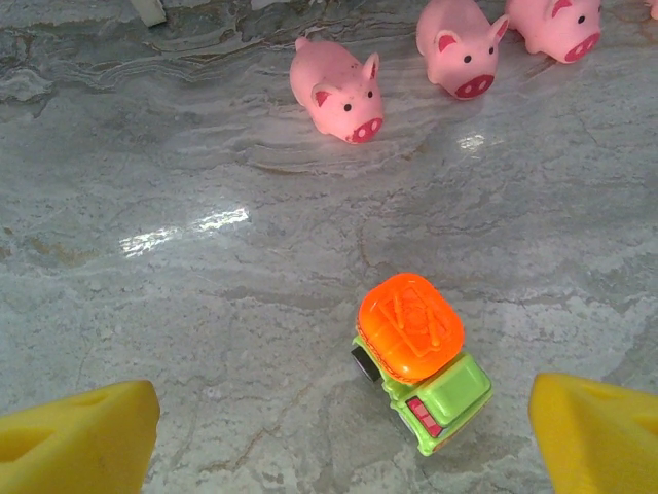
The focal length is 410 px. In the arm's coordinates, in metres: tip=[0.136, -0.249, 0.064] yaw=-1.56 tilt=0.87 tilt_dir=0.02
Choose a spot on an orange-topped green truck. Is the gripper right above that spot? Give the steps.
Orange-topped green truck: pixel (422, 371)
Spot straight below the gripper: (342, 409)
Error right in the image ≈ 0.022 m
Error up in the image ≈ 0.009 m
Image right, in the arm's axes = (cos(yaw), sin(yaw)) = (cos(-1.56), sin(-1.56)) = (0.011, -1.000)
Image up, in the arm's axes = (-sin(yaw), cos(yaw)) = (1.000, 0.011)
Move = error right × image right + error up × image up = 0.022 × (0.011, -1.000) + 0.009 × (1.000, 0.011) = (0.009, -0.022) m
New position = tip + move = (0.136, -0.249) + (0.009, -0.022) = (0.145, -0.271) m
Length of the move = √(0.009² + (-0.022)²) = 0.024 m
Lined up (within 0.02 m)? 0.024 ≥ 0.02, so no
